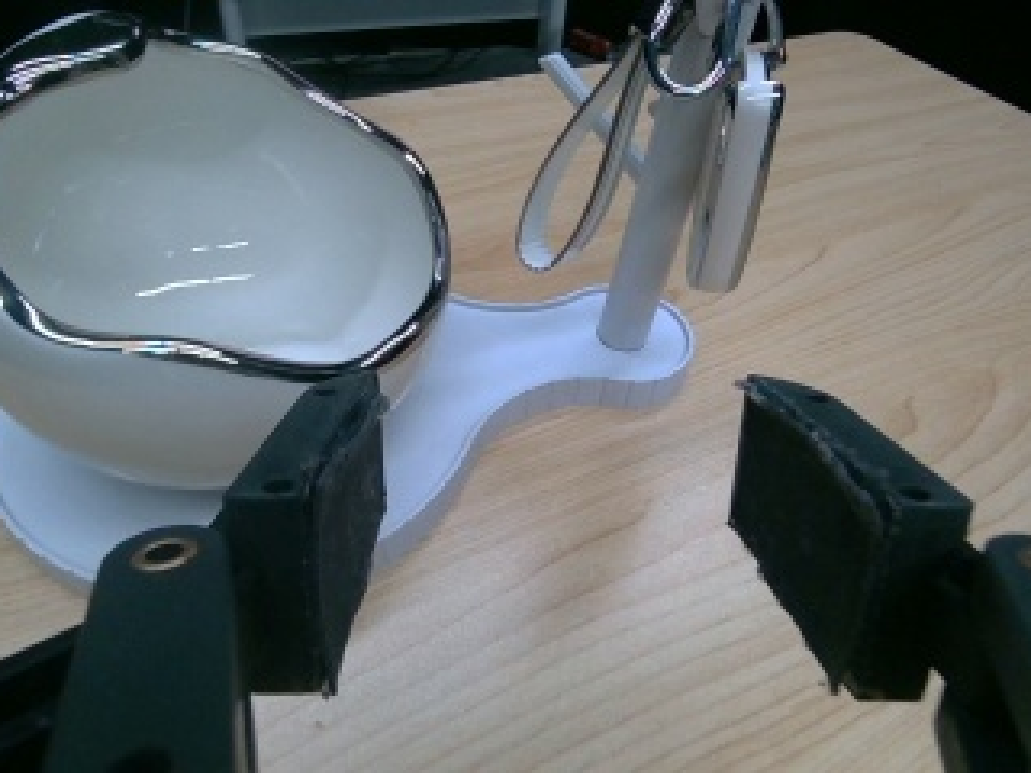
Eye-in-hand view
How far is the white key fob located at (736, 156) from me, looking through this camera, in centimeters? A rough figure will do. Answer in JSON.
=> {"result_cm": 18}
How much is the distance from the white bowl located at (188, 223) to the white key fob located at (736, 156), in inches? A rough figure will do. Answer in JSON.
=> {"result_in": 7}
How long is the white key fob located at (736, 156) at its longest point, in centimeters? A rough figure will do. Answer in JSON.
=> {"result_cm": 7}
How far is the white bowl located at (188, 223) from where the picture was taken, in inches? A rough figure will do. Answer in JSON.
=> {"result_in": 9}
